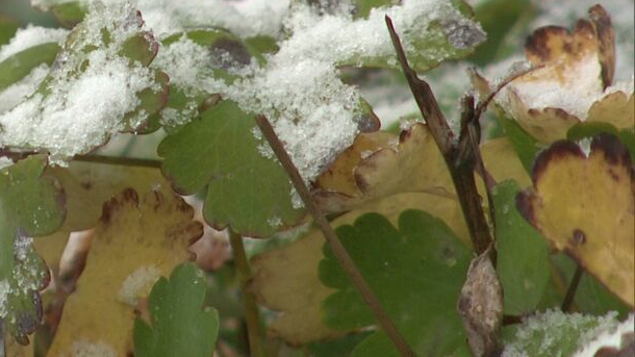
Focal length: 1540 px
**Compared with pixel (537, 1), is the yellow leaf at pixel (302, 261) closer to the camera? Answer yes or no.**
yes

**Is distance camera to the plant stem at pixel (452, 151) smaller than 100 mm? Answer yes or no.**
no

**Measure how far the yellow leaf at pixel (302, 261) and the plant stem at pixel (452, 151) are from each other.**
approx. 44 mm

